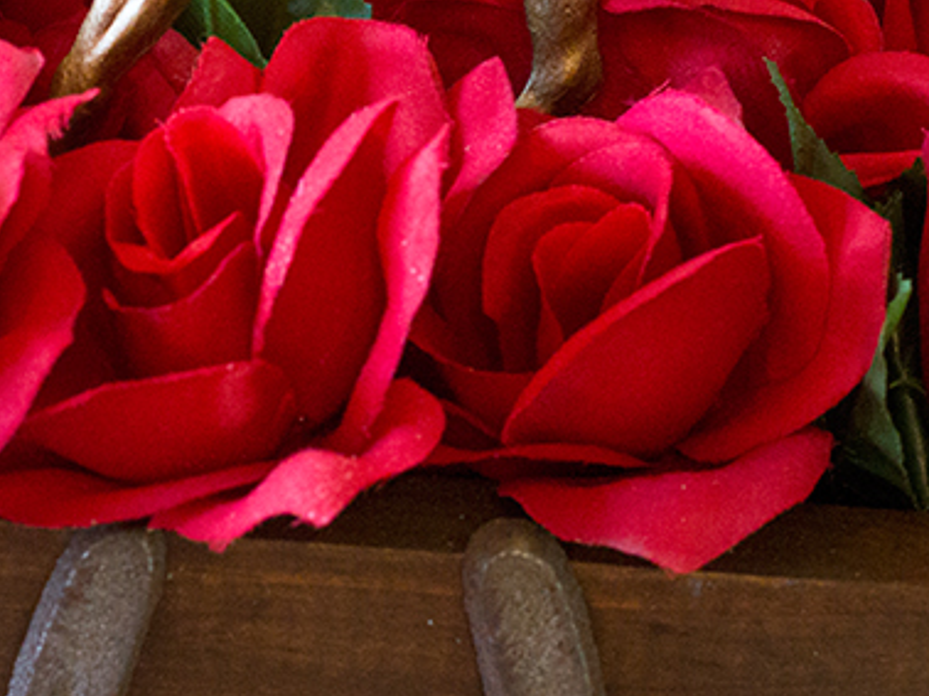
Prompt: Checking: how far is the green leaf at (898, 379) from my camera right now? (Unit: inches)
Response: Depth: 16.4 inches.

Prompt: How far is the green leaf at (898, 379) located from the spot at pixel (47, 446)? (Unit: inches)
Response: About 4.8 inches, straight-line.

Prompt: what is distance of the spot at pixel (47, 446) to the camera
(Unit: inches)
Response: Estimated at 15.7 inches.

Prompt: Let me know whether the spot at pixel (763, 640) is farther from the camera than 21 inches.
Response: no

Prompt: Depth reading at the spot at pixel (217, 252)? (Unit: inches)
Response: Estimated at 15.4 inches.

Prompt: How far is the spot at pixel (217, 252) located from the spot at pixel (763, 640)? (Unit: inches)
Response: Roughly 3.8 inches in a straight line.

